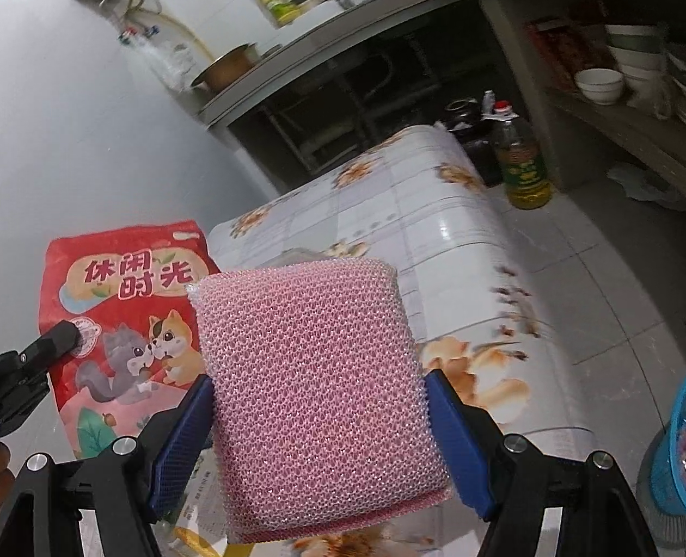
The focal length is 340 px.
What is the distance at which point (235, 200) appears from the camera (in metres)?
1.09

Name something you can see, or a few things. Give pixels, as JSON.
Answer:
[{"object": "pink mesh sponge", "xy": [322, 386]}]

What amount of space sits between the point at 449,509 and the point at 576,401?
117 mm

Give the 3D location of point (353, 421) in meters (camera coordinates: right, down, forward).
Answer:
(0.004, 0.049, 0.109)

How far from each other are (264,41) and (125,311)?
1613mm

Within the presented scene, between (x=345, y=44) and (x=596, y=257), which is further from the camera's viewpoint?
(x=345, y=44)

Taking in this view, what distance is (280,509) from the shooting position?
0.10 m

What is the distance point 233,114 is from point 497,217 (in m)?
1.03

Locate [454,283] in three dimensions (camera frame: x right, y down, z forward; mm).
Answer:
(102, 4, 295)

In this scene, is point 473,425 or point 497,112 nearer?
point 473,425

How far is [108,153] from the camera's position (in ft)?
2.07

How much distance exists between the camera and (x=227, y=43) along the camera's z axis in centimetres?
126.1

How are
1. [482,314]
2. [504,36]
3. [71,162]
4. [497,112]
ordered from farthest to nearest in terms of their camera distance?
[497,112] → [504,36] → [71,162] → [482,314]

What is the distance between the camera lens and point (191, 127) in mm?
980

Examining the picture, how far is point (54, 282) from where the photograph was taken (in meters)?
0.17

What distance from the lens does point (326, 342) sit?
11.8 centimetres

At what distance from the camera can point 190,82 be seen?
3.410 feet

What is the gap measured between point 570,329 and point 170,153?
116.2 centimetres
